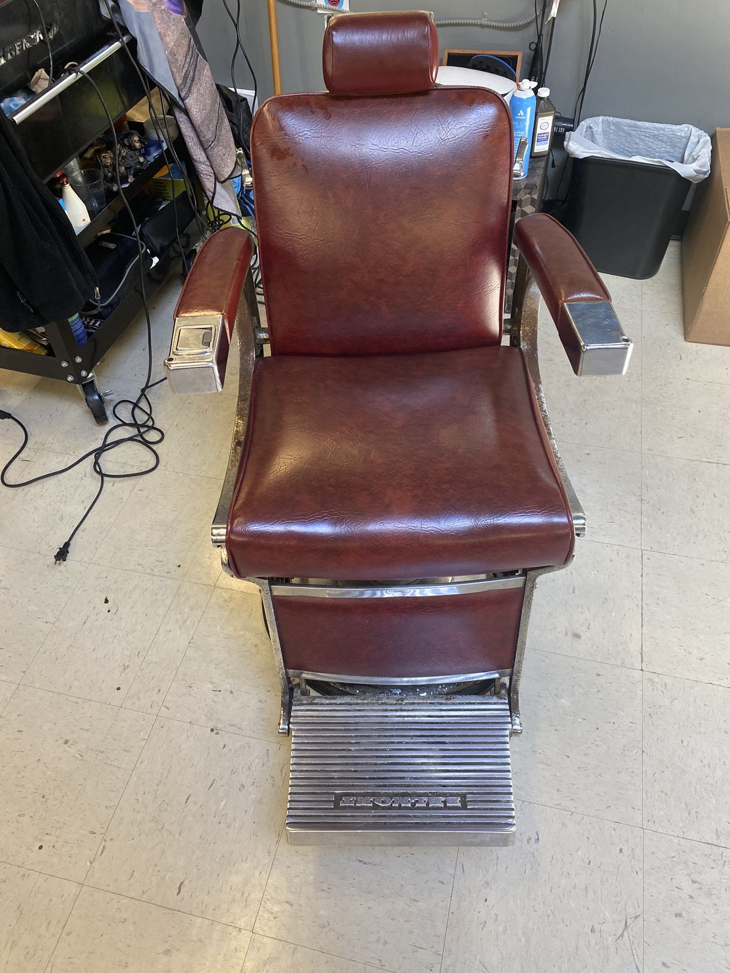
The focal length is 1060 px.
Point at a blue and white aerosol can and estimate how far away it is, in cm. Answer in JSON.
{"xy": [523, 120], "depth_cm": 231.1}
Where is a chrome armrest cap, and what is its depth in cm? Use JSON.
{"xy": [196, 354], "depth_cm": 155.9}
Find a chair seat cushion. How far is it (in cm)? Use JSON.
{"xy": [396, 469], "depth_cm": 162.6}
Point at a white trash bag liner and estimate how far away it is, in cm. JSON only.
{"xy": [644, 144], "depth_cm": 254.7}
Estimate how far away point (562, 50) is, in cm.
248.8
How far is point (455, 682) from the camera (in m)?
1.81
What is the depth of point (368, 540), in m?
1.57
